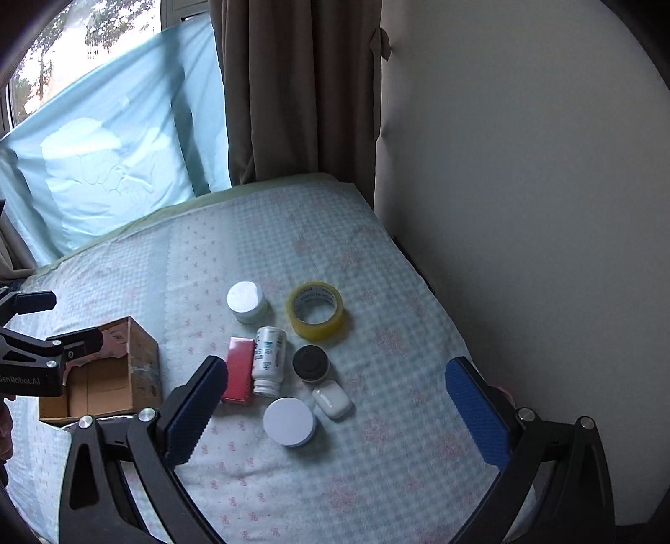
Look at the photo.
Would you say the brown curtain at [301, 83] or the black-lidded jar at [311, 362] is farther from the camera? brown curtain
The white bottle at [268, 360] nearer to the lens than the yellow tape roll at [315, 309]? Reply YES or NO. YES
How far is the small white case at [333, 399] from me, looking through this camera (inches)? Digits only. 14.1
Which one is farther, camera-wise: the spot at [138, 286] or the spot at [449, 91]? spot at [138, 286]
Which of the wall at [523, 188] and the spot at [297, 503] is the camera farther from? wall at [523, 188]
Which is further off, the spot at [241, 204] or the spot at [500, 237]? spot at [241, 204]
